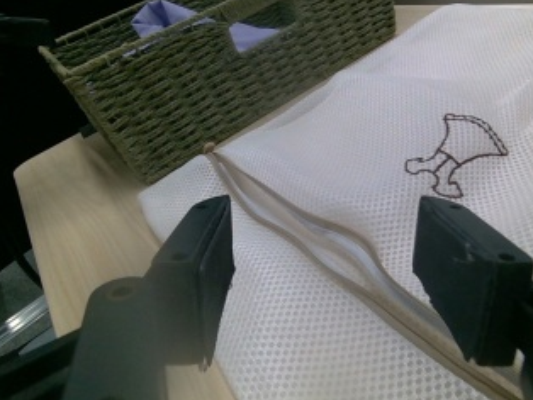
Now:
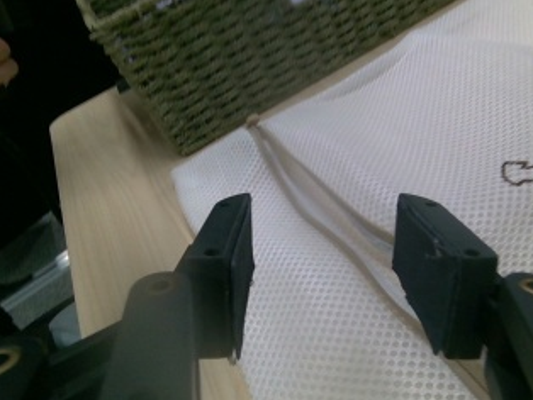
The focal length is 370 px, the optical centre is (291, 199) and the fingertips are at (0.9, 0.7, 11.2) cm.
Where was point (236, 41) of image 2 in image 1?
[192, 84]
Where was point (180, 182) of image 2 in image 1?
[147, 203]
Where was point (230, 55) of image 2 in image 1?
[186, 95]
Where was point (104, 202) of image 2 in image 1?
[73, 229]
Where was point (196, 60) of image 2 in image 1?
[157, 100]
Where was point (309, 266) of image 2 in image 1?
[270, 264]
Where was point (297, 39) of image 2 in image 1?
[244, 81]
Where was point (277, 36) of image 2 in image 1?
[227, 79]
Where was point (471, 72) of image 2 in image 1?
[383, 99]
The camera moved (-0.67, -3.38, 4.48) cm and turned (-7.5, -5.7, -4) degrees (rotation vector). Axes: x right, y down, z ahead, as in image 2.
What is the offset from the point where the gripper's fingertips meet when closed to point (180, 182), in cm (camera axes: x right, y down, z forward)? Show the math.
Match in image 1: (147, 203)
Lens distortion: small
Corrected for the turn = (147, 203) rotated by (7.5, 5.7, 4) degrees = (189, 146)
Parallax in y = 146 - 182 = -36 px
Pixels from centre = 146 - 199 = -53 px
Depth = (focal length · move down - pixels from centre · move ahead) / parallax = (370 · (-3.38) - (-53) · 4.48) / (-36) = (-1250.6 - (-237.44)) / (-36) = -1013.16 / (-36) = 28.1 cm
Right of the camera = (x - centre x) · depth / focal length = (180 - 291) · 28.1 / 370 = -8.4 cm
Down from the camera = (y - centre y) · depth / focal length = (182 - 199) · 28.1 / 370 = -1.3 cm
From the fingertips = (right, down, depth) - fingertips = (-8.4, -1.3, 28.1) - (0.9, 0.7, 11.2) = (-9.3, -2.0, 16.9) cm
If I closed now, would that point be between the fingertips? no
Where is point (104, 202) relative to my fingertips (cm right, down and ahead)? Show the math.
Match in image 1: (73, 229)
Lens distortion: small
Corrected for the turn = (73, 229) rotated by (7.5, 5.7, 4) degrees = (120, 167)
Parallax in y = 167 - 202 = -35 px
Pixels from centre = 167 - 199 = -32 px
Depth = (focal length · move down - pixels from centre · move ahead) / parallax = (370 · (-3.38) - (-32) · 4.48) / (-35) = (-1250.6 - (-143.36)) / (-35) = -1107.24 / (-35) = 31.6 cm
Right of the camera = (x - centre x) · depth / focal length = (104 - 291) · 31.6 / 370 = -16.0 cm
Down from the camera = (y - centre y) · depth / focal length = (202 - 199) · 31.6 / 370 = 0.3 cm
From the fingertips = (right, down, depth) - fingertips = (-16.0, 0.3, 31.6) - (0.9, 0.7, 11.2) = (-16.9, -0.4, 20.4) cm
If I closed now, would that point be between the fingertips? no
